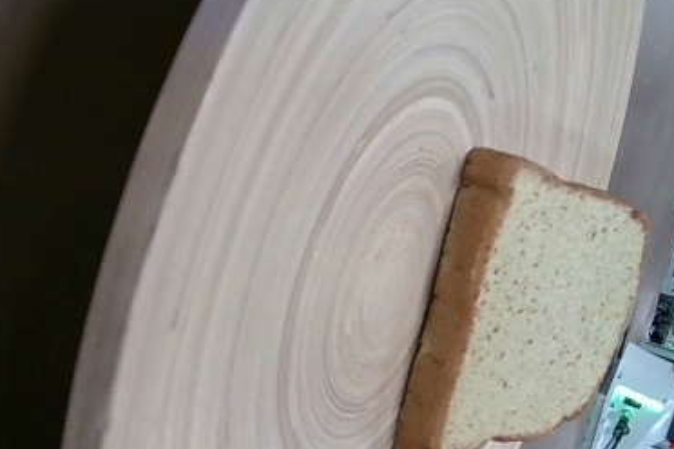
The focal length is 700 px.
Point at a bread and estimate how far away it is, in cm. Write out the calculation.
Location: (529, 315)
Opposite edges: (494, 441), (563, 180)
Size in pixels = sqrt((563 - 494)^2 + (441 - 180)^2) = 270 px
Actual size: about 10.4 cm
Distance from the camera = focal length * actual size / size in pixels = 700 * 10.4 / 270 = 27.0 cm
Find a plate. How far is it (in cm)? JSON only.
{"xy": [294, 203], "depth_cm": 14.9}
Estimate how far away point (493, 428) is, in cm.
27.5
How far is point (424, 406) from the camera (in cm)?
25.1
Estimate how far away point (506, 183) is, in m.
0.233
